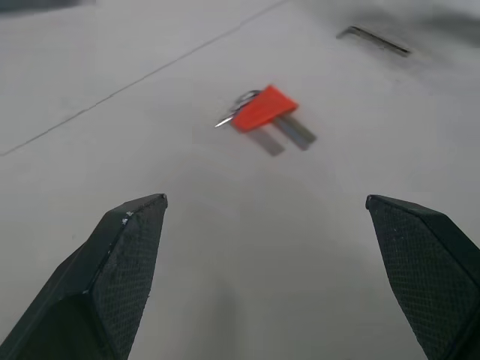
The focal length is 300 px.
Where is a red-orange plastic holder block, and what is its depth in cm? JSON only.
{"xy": [271, 104], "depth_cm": 22.6}
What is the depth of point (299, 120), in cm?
22.8
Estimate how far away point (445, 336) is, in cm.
6.4
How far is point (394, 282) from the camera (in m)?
0.085
